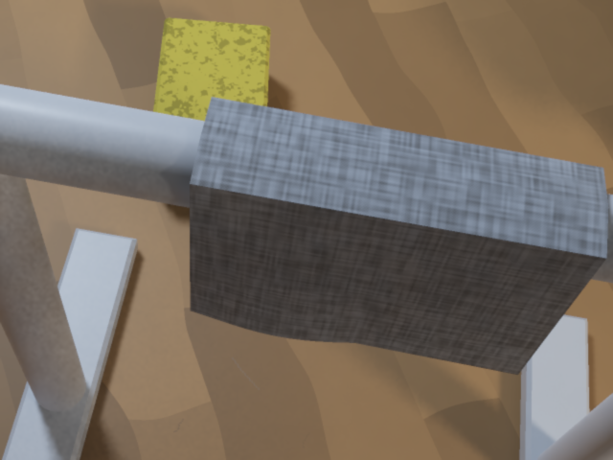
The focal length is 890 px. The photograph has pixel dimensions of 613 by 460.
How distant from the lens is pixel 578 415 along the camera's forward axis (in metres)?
0.41

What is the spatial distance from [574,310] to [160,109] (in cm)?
23.1

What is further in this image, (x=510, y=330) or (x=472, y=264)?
(x=510, y=330)

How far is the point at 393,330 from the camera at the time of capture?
257 mm

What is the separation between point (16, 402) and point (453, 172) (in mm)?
260

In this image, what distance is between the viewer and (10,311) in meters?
0.30

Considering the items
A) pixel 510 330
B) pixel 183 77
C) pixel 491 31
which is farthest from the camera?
pixel 491 31

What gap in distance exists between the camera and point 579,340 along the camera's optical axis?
0.43 metres

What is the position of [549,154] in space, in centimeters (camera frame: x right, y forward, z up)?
(13.6, 50.0, 4.2)

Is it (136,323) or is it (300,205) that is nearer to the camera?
(300,205)

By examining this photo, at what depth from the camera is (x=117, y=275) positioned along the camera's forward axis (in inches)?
16.57

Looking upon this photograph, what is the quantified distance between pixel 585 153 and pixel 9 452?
33.9 centimetres

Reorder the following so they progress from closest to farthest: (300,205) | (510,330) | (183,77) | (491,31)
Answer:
(300,205)
(510,330)
(183,77)
(491,31)

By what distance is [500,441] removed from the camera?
41.3cm

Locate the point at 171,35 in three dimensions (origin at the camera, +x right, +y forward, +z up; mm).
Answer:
(-70, 464, 101)

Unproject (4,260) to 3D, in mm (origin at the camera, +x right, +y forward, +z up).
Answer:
(-90, 267, -9)

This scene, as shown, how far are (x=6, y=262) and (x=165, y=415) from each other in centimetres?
15.6

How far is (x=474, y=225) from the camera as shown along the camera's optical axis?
212 millimetres

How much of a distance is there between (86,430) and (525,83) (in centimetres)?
31.4

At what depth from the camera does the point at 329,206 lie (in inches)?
8.31

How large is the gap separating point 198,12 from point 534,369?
278 mm

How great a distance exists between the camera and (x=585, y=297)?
45.6cm
